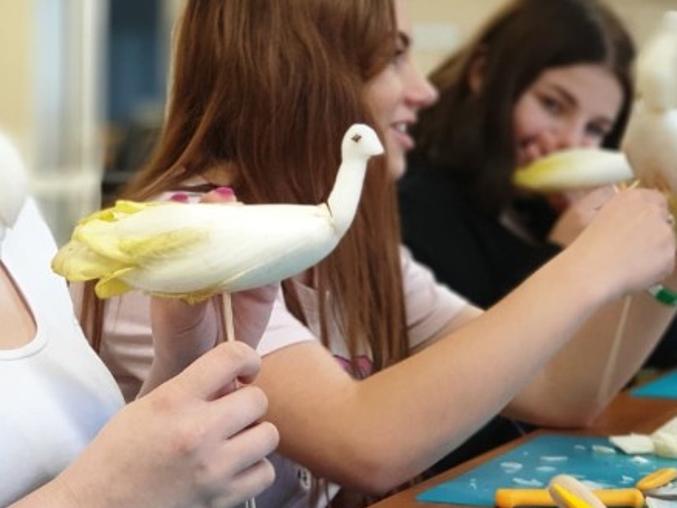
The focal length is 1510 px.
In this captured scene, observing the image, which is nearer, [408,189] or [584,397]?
[584,397]

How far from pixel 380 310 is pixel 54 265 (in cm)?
65

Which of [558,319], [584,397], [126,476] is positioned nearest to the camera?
[126,476]

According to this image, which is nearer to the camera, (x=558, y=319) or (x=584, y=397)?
(x=558, y=319)

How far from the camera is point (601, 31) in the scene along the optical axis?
2.35 metres

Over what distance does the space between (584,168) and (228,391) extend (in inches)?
44.8

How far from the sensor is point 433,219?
223 cm

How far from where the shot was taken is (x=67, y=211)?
644 centimetres

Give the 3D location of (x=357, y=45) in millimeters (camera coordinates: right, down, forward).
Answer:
(19, -213, 1540)

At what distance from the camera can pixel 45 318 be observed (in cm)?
117

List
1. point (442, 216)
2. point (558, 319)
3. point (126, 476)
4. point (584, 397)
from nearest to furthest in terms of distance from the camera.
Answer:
1. point (126, 476)
2. point (558, 319)
3. point (584, 397)
4. point (442, 216)

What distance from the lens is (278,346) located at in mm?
1330

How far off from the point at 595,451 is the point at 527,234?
890mm

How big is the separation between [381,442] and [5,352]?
359mm

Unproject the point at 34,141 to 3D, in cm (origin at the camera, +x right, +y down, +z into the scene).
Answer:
(-136, -50, 674)

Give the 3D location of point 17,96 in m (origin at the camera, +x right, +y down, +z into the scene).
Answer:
(-1.41, -0.69, 6.59)

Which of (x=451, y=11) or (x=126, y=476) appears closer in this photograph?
(x=126, y=476)

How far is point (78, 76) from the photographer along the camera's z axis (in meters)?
6.83

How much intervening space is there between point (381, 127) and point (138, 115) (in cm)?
621

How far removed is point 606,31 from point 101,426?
1415 mm

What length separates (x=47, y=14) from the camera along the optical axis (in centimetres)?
682

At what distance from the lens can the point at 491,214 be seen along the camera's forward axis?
2.32 m

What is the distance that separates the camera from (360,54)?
5.07 feet
